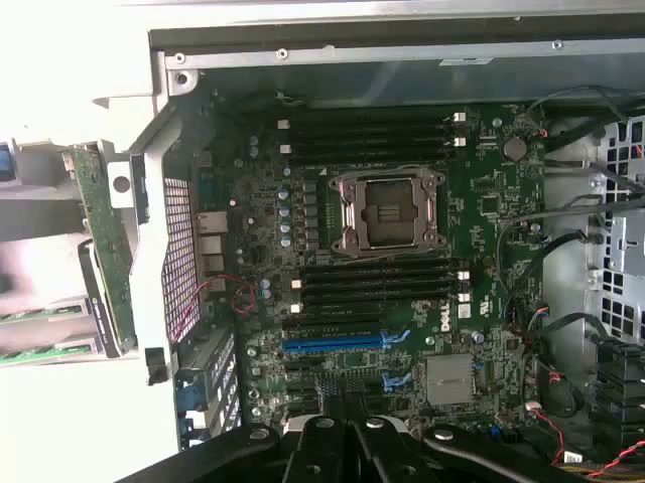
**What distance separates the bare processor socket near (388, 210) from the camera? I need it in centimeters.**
34.8

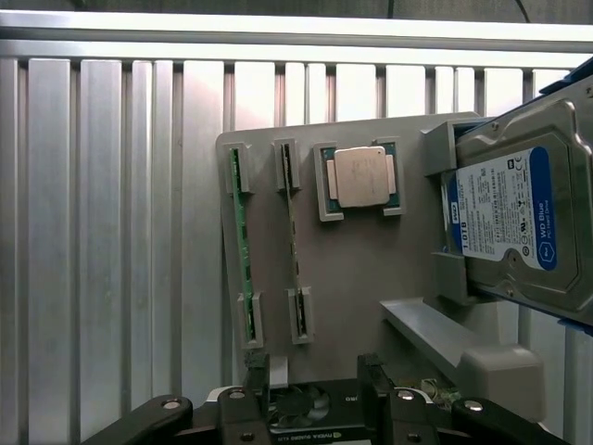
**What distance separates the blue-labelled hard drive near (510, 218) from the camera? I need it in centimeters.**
19.6

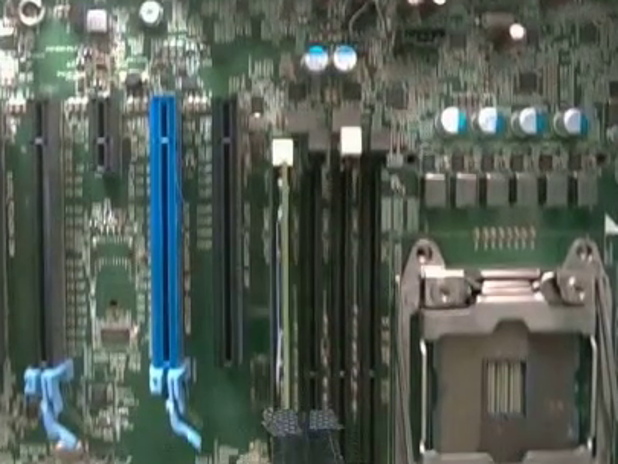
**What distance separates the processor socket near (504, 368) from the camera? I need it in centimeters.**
21.2

